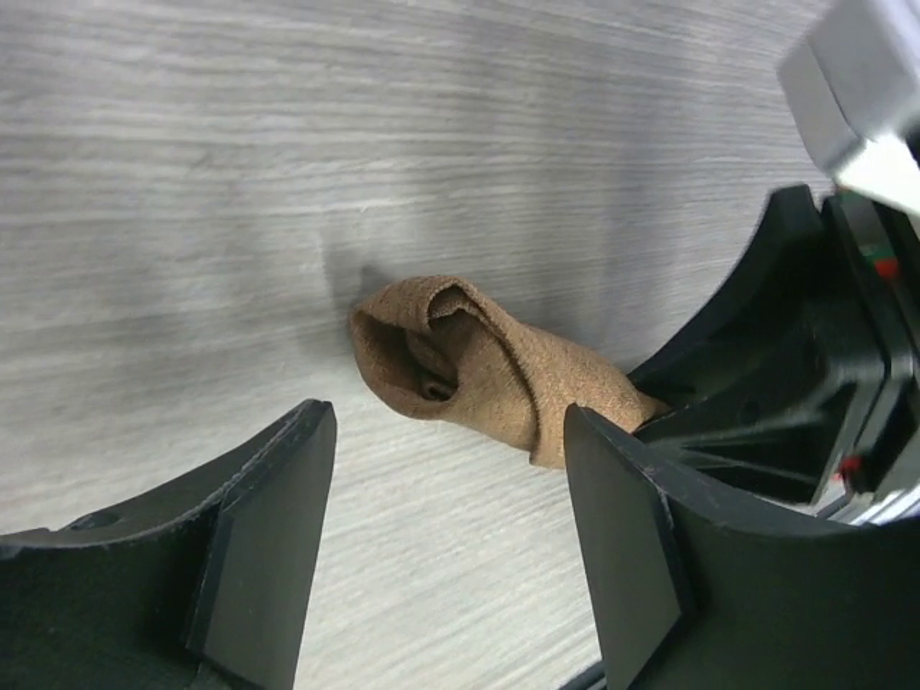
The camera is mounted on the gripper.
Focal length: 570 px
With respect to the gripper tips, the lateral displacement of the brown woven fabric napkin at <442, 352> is 0.1 inches to the left.
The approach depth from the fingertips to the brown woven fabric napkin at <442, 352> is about 1.4 inches.
